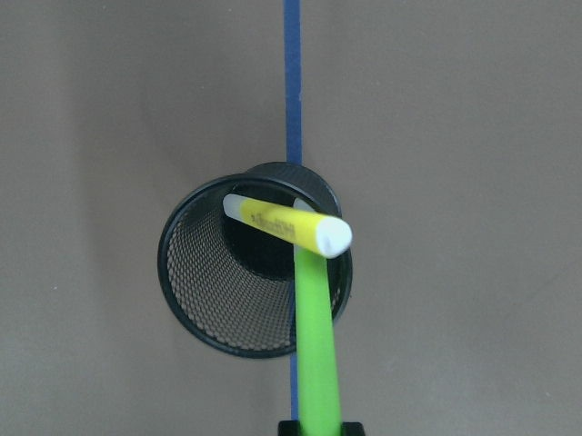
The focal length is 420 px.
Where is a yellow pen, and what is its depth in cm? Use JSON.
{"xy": [322, 233], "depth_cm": 15.2}
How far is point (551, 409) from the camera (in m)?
0.295
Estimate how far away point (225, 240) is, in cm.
27.6
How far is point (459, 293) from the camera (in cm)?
28.3
